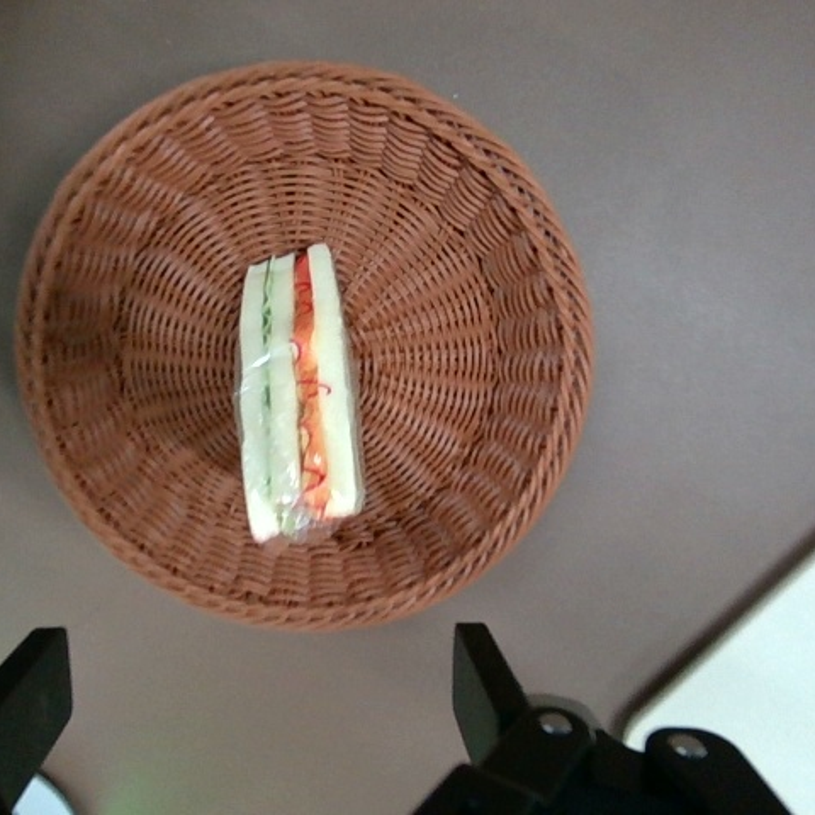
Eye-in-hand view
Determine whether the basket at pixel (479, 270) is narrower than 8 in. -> no
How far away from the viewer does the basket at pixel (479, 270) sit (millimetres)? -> 359
